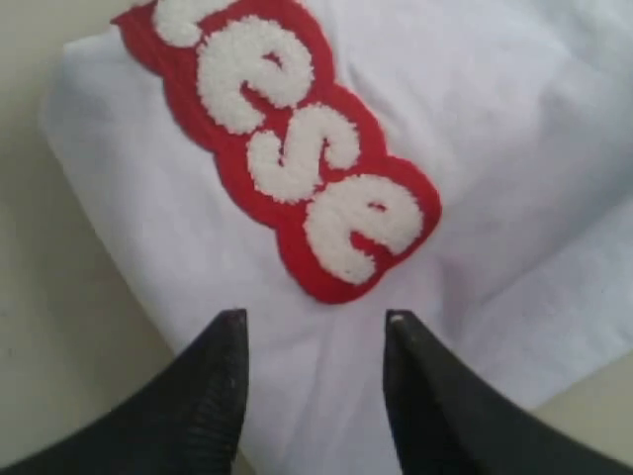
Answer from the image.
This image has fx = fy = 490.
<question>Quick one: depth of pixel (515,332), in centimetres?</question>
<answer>Pixel (515,332) sits about 20.8 cm away.</answer>
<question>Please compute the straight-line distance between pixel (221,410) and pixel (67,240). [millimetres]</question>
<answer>Estimated: 158 mm.</answer>
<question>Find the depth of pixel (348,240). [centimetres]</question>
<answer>The depth is 20.3 cm.</answer>
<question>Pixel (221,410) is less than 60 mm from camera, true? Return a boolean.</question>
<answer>false</answer>
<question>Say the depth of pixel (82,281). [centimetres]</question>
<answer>Approximately 21.7 cm.</answer>
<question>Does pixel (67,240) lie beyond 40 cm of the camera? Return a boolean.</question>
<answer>false</answer>
